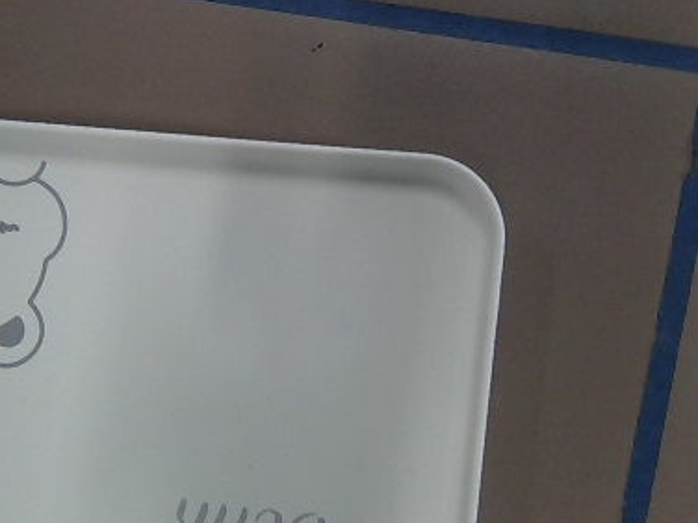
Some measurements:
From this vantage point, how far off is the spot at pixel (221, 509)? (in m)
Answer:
0.349 meters
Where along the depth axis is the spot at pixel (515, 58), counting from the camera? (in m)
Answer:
0.362 meters
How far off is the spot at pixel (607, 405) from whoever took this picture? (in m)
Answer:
0.347 meters
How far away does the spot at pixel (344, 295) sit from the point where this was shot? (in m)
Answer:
0.355 meters
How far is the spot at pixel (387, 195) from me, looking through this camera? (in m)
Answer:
0.357 meters
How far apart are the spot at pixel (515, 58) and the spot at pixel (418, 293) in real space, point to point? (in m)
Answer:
0.104 meters
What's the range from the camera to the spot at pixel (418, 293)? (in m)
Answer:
0.353 meters
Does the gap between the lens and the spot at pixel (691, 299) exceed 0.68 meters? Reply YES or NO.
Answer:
NO
